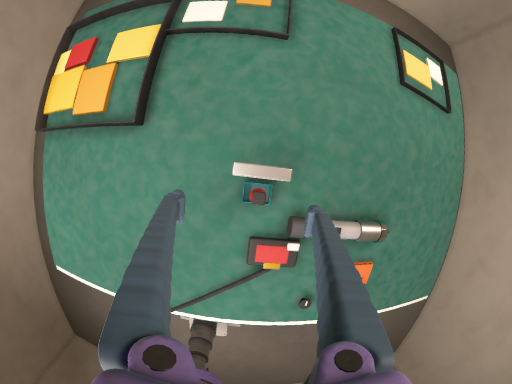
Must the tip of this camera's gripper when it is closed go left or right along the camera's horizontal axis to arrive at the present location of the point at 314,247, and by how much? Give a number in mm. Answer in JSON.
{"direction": "right", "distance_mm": 80}

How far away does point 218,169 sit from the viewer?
1.688 feet

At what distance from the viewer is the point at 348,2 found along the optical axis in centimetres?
108.8

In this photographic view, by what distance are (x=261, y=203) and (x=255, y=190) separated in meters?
0.037

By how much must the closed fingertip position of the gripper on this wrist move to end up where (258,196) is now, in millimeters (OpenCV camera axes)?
(22, -22, 127)

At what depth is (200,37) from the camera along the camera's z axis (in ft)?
1.485

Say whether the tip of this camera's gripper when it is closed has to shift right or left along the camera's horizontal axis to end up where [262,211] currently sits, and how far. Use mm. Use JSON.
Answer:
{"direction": "right", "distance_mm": 34}

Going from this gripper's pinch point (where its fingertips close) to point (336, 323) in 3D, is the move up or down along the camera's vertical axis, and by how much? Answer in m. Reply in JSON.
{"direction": "down", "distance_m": 0.022}

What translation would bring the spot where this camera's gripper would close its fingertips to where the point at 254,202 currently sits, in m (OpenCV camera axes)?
(0.013, -0.008, 0.128)

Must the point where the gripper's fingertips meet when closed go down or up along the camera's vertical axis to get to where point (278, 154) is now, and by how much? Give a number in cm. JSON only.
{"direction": "up", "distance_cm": 13.4}

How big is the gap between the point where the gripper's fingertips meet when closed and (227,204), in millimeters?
236

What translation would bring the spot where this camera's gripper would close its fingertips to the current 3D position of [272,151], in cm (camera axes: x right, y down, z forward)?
(6.1, -14.2, 21.5)

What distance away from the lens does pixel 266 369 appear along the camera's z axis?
1.587 metres

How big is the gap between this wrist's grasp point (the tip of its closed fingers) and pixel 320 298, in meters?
0.209

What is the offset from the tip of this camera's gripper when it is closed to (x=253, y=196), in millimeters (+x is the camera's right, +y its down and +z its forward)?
(11, -22, 126)

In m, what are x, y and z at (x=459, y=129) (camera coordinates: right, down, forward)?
(1.029, -0.316, 0.541)

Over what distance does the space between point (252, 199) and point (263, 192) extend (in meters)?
0.029

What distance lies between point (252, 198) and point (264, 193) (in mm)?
29

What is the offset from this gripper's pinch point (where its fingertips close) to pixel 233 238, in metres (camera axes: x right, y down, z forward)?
(-0.049, 0.103, 0.242)

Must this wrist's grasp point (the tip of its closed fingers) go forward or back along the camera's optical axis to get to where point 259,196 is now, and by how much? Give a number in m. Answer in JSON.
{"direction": "forward", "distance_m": 0.127}
